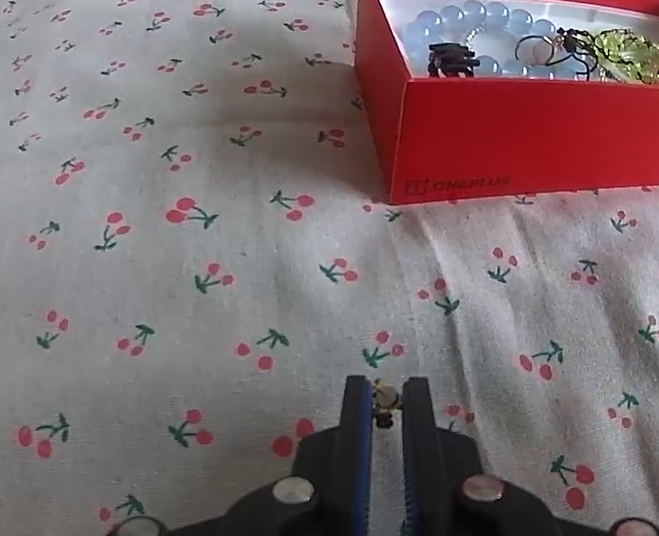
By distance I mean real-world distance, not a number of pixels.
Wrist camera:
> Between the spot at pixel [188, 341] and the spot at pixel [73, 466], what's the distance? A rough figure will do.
5 centimetres
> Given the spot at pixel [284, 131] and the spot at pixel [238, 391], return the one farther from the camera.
The spot at pixel [284, 131]
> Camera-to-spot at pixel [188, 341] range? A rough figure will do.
14 centimetres
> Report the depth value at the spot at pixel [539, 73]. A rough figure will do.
16 centimetres
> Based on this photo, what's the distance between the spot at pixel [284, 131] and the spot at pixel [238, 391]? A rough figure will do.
11 centimetres
